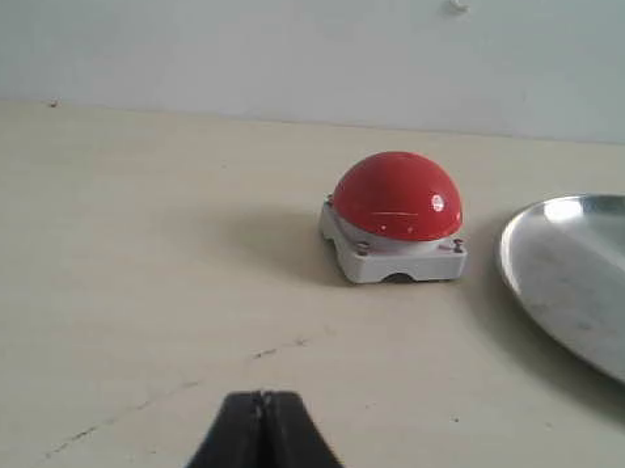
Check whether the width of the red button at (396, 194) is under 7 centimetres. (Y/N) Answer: N
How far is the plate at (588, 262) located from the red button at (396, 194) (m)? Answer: roughly 0.175 metres
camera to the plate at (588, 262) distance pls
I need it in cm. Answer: The depth is 50.2 centimetres.
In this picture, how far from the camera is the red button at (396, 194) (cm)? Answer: The red button at (396, 194) sits about 44.6 centimetres away.
